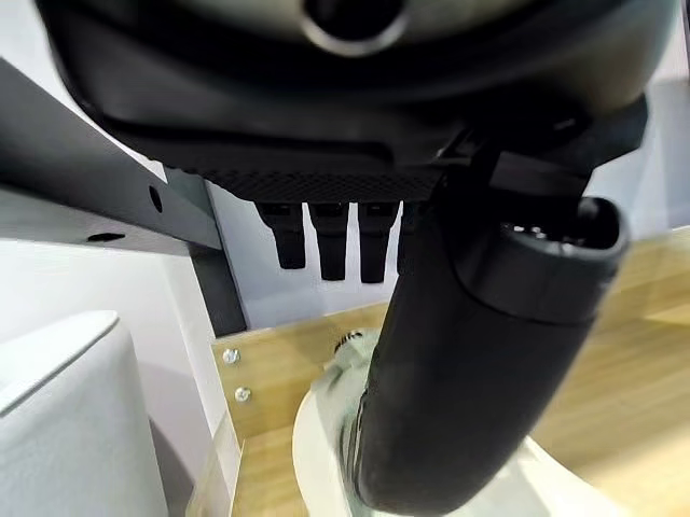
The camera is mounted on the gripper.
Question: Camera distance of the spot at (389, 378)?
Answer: 0.079 m

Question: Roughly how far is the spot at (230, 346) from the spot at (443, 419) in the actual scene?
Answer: 0.222 m

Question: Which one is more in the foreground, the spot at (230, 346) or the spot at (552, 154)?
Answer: the spot at (552, 154)

